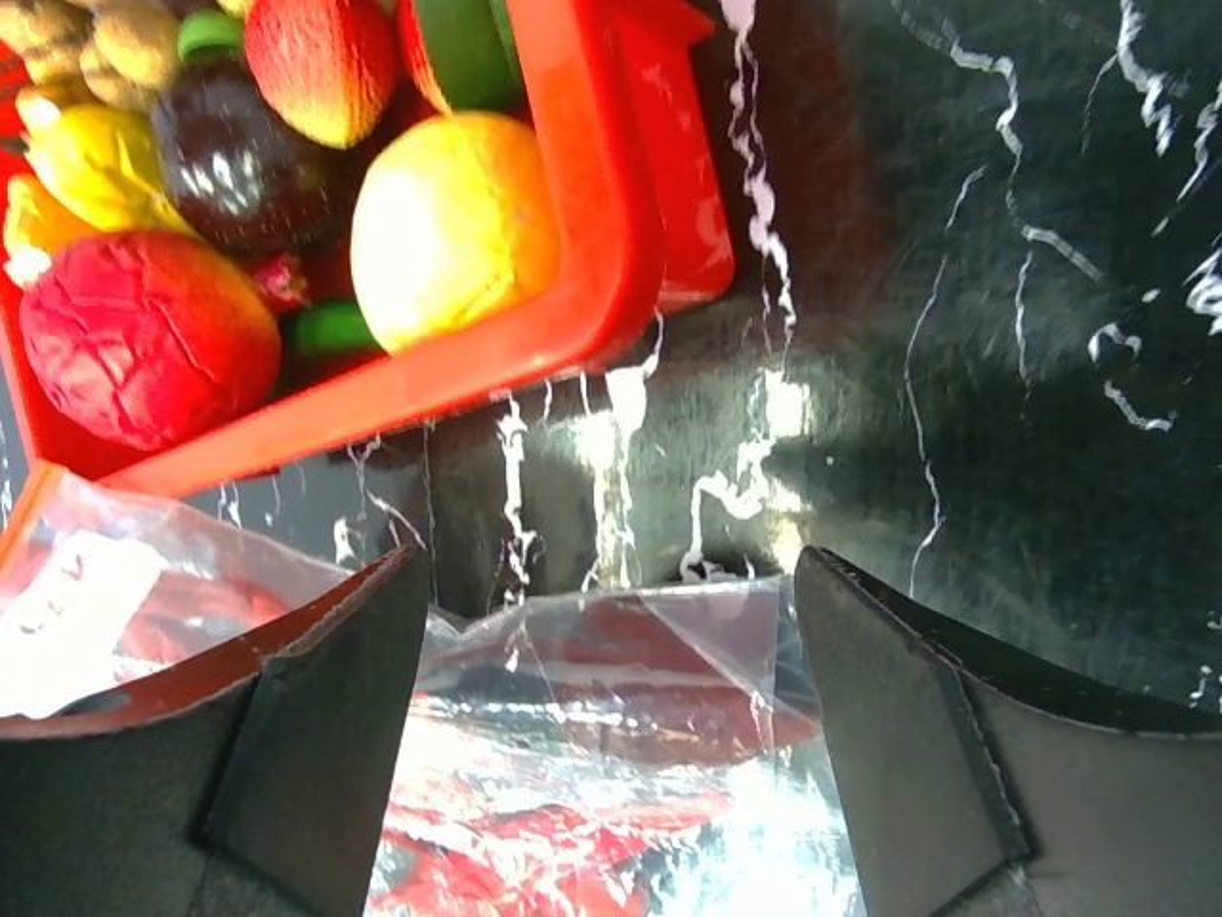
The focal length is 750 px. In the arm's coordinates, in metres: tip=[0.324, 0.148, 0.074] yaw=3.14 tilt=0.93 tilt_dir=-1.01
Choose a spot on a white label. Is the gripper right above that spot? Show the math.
White label: pixel (62, 629)
Going straight down, the gripper lands at: (749, 514)
Gap right in the picture: about -0.154 m
Gap up in the picture: about -0.031 m
Picture right, in the arm's axes = (cos(yaw), sin(yaw)) = (cos(3.14), sin(3.14)) = (-1.000, 0.002)
Picture up, in the arm's axes = (-sin(yaw), cos(yaw)) = (-0.002, -1.000)
Move = gap right * picture right + gap up * picture up = -0.154 * (-1.000, 0.002) + (-0.031) * (-0.002, -1.000) = (0.154, 0.031) m
Goal = tip + move = (0.324, 0.148) + (0.154, 0.031) = (0.478, 0.179) m
Length of the move = sqrt(0.154^2 + 0.031^2) = 0.157 m
Lined up (within 0.02 m)? 0.157 >= 0.02, so no
